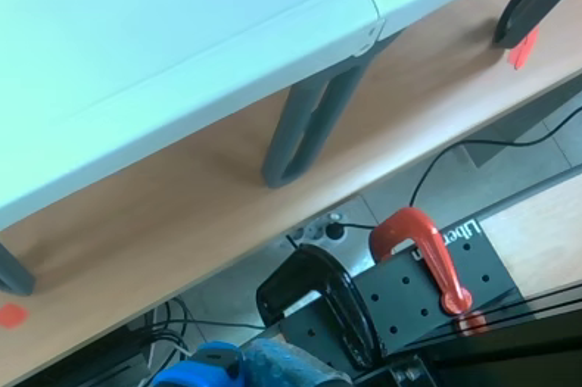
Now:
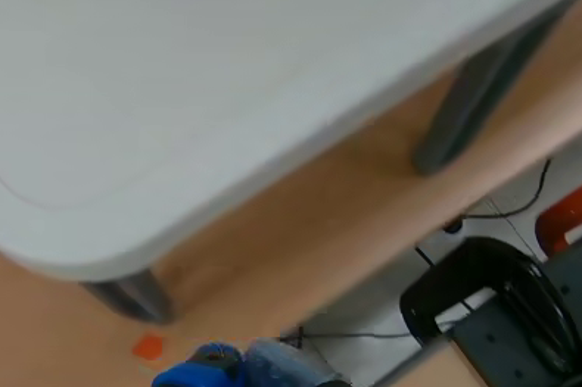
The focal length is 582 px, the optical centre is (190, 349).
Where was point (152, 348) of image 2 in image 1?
[12, 317]
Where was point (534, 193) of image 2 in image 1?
hidden
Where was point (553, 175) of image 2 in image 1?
[424, 196]
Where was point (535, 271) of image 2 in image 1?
[347, 280]
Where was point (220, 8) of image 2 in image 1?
[61, 25]
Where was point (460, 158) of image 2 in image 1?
[305, 174]
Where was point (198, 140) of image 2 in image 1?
[30, 139]
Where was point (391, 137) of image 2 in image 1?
[249, 148]
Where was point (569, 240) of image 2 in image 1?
[390, 256]
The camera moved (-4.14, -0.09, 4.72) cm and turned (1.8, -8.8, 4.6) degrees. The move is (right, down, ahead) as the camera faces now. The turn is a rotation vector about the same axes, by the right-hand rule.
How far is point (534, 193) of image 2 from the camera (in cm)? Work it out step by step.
In image 1: hidden, so can't triangulate
Estimated depth: about 109.1 cm
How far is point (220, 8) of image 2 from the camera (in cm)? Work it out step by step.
In image 1: (61, 25)
Lens distortion: small
Corrected for the turn = (61, 25) rotated by (-1.8, 8.8, -4.6) degrees = (130, 63)
Parallax in x = 130 - 220 = -90 px
Pixels from centre = 130 - 190 = -60 px
Depth = (focal length * move right - pixels from centre * move ahead) / parallax = (582 * (-4.14) - (-60) * 4.72) / (-90) = (-2409.48 - (-283.2)) / (-90) = -2126.28 / (-90) = 23.6 cm
